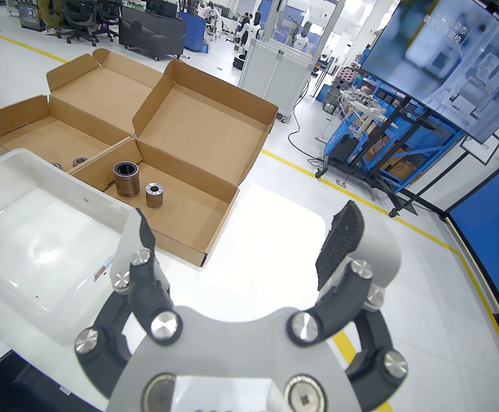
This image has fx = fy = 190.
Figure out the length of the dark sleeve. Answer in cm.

8.4

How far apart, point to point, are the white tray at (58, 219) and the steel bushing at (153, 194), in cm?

19.1

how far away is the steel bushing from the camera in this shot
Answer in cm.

41.4

